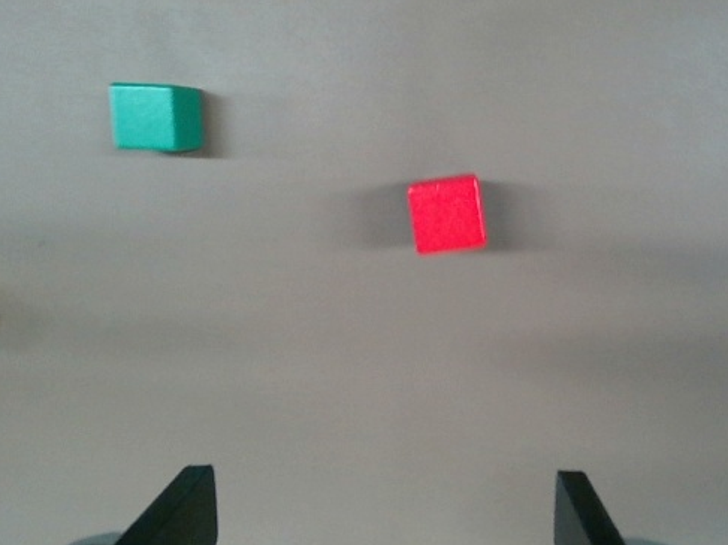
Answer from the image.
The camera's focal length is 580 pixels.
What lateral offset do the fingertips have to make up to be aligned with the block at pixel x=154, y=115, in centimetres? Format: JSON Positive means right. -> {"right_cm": -20}
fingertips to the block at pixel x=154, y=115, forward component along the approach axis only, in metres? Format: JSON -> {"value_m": 0.30}
